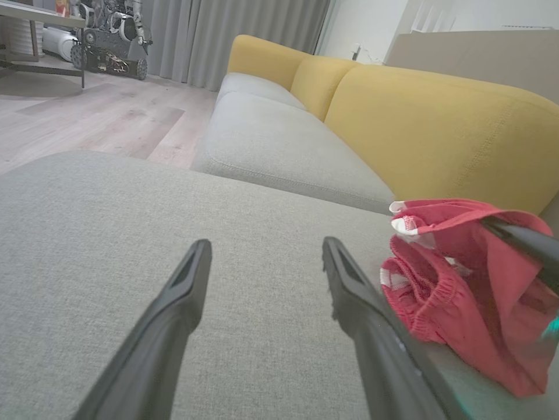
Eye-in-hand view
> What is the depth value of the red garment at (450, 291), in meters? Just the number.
0.247
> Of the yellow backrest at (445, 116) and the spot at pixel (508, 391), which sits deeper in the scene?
yellow backrest at (445, 116)
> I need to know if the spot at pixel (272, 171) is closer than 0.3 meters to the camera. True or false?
False
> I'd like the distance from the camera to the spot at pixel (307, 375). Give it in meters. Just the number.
0.213
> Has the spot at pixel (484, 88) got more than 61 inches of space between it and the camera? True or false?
False
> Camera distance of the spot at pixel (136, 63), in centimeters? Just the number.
281.8
